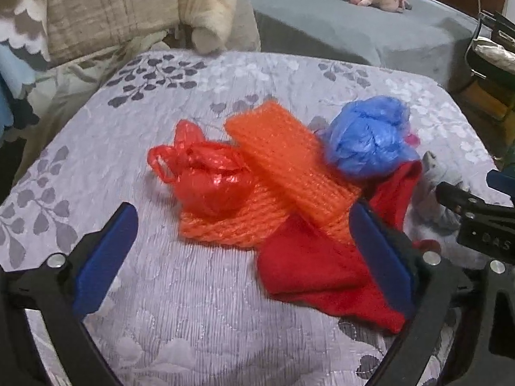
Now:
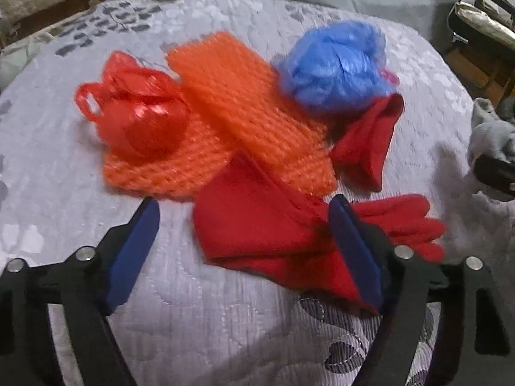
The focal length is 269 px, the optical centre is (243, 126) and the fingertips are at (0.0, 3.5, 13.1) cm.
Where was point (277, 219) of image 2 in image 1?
[323, 262]
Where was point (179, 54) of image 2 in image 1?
[236, 123]
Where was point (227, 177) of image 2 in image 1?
[284, 232]
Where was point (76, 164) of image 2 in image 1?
[146, 216]
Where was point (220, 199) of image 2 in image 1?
[278, 248]
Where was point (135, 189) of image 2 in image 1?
[207, 241]
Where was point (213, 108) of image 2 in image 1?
[271, 174]
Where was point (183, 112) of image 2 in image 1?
[250, 181]
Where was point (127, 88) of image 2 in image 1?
[205, 161]
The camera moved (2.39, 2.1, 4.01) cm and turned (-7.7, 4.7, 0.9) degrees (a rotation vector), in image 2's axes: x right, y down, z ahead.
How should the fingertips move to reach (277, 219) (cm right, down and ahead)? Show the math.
Match in image 1: (323, 262)
Lens distortion: too large to triangulate
Depth by eye: about 12.6 cm
Right of the camera: about 1.7 cm
Down from the camera: about 4.6 cm
From the fingertips = (right, down, depth) - fingertips = (1.7, 4.6, 12.6) - (0.0, 3.5, 13.1) = (1.7, 1.1, -0.5) cm
Would closing now pinch that exact spot? yes
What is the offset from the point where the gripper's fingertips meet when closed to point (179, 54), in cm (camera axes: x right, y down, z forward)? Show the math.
Match in image 1: (236, 123)
Lens distortion: too large to triangulate
Depth by eye: about 20.0 cm
Right of the camera: about -5.0 cm
Down from the camera: about -5.6 cm
From the fingertips = (right, down, depth) - fingertips = (-5.0, -5.6, 20.0) - (0.0, 3.5, 13.1) = (-5.0, -9.1, 6.9) cm
Would closing now pinch that exact spot? no
